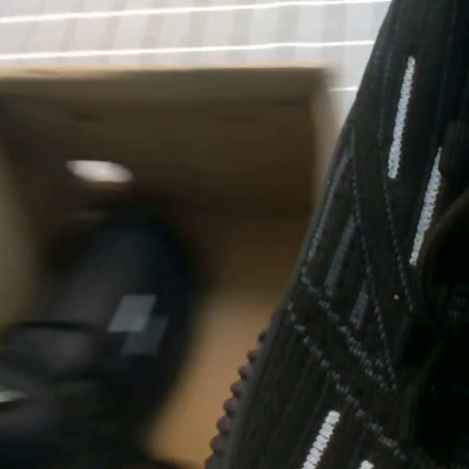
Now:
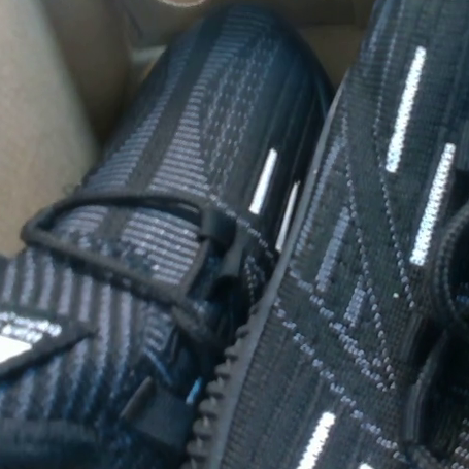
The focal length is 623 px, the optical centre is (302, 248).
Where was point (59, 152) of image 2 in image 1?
[40, 283]
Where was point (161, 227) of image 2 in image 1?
[83, 339]
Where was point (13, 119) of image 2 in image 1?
[14, 267]
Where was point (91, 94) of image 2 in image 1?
[65, 246]
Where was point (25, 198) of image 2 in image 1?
[15, 313]
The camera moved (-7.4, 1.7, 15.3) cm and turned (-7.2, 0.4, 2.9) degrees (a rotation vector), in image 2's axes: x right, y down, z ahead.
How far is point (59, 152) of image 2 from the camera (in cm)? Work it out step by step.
In image 1: (40, 283)
Lens distortion: small
Corrected for the turn = (40, 283) rotated by (7.2, -0.4, -2.9) degrees = (35, 218)
Disparity in y = 218 - 152 = 66 px
Pixels from centre = 218 - 248 = -30 px
Depth = (focal length * move down - pixels from centre * move ahead) / disparity = (623 * 1.7 - (-30) * 15.3) / 66 = (1059.1 - (-459)) / 66 = 1518.1 / 66 = 23.0 cm
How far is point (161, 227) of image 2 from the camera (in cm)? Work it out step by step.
In image 1: (83, 339)
Lens distortion: small
Corrected for the turn = (83, 339) rotated by (7.2, -0.4, -2.9) degrees = (84, 271)
Disparity in x = 84 - 161 = -77 px
Pixels from centre = 84 - 302 = -218 px
Depth = (focal length * move right - pixels from centre * move ahead) / disparity = (623 * (-7.4) - (-218) * 15.3) / (-77) = (-4610.2 - (-3335.4)) / (-77) = -1274.8 / (-77) = 16.6 cm
